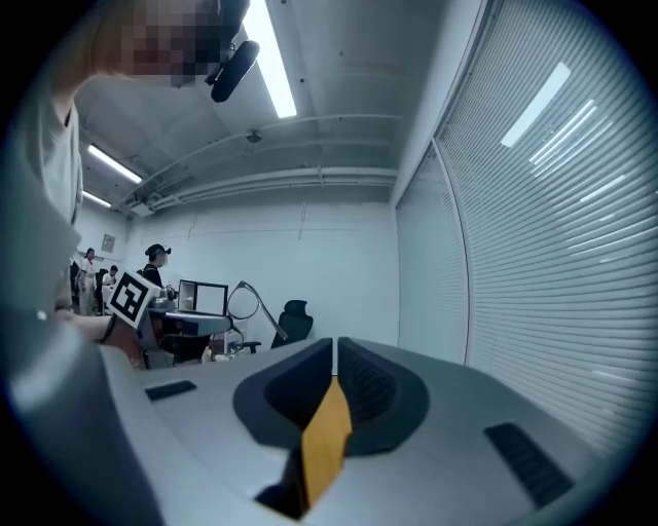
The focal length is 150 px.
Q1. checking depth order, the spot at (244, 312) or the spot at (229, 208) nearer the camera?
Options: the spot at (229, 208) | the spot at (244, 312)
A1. the spot at (244, 312)

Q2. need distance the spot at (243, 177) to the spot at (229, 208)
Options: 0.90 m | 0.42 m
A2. 0.90 m

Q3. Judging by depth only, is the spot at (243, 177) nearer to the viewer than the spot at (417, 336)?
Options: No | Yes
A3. No

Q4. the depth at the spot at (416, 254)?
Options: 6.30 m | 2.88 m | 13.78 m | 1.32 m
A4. 1.32 m

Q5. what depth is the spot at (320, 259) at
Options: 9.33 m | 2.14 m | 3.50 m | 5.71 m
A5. 2.14 m

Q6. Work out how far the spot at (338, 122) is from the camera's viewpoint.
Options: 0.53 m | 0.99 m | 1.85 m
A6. 1.85 m

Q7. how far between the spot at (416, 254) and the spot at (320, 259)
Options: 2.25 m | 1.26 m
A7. 1.26 m

